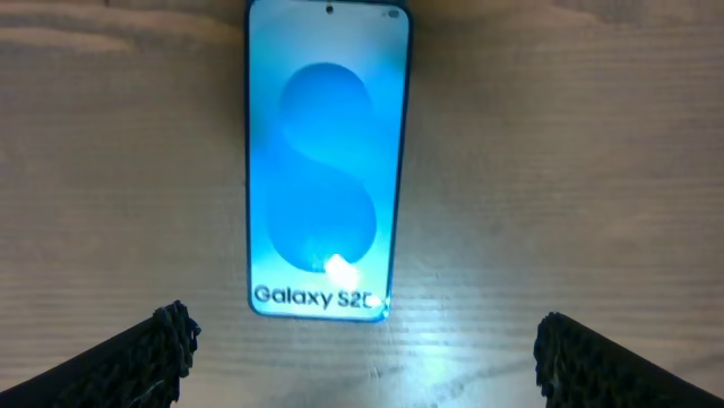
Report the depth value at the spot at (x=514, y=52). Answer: about 0.173m
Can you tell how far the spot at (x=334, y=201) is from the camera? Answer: about 0.179m
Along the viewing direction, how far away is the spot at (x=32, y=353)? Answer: about 0.207m
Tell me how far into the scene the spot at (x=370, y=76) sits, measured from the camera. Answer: about 0.165m
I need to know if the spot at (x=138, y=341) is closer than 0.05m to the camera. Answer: nope
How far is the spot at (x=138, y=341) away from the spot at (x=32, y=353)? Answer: about 0.198m
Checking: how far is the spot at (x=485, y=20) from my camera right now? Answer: about 0.170m
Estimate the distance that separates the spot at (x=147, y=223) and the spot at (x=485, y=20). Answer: about 0.195m
